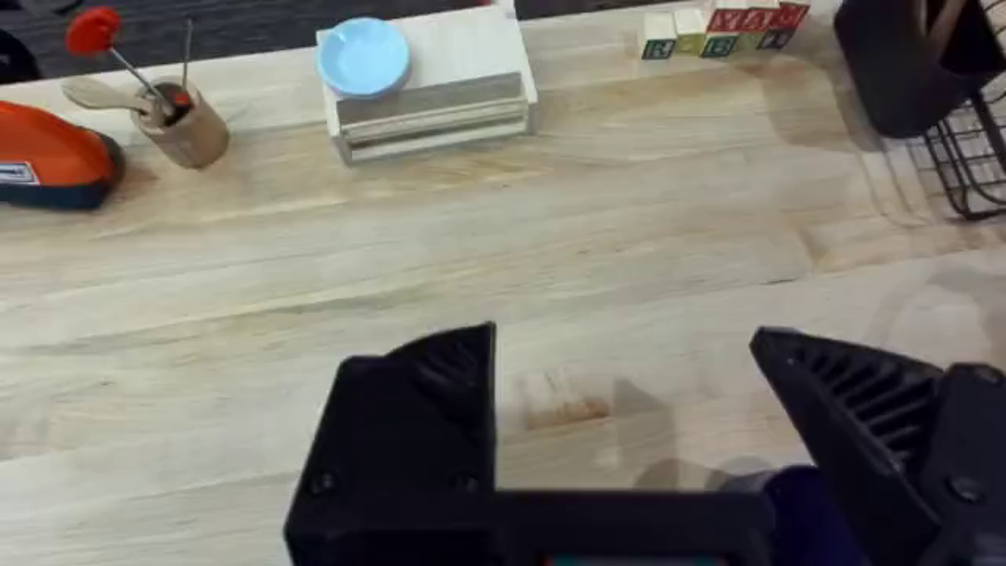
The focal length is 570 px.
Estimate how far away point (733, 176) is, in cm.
54.4
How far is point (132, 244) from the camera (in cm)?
51.7
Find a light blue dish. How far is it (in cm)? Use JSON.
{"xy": [362, 57], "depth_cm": 50.0}
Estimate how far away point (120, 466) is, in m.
0.460
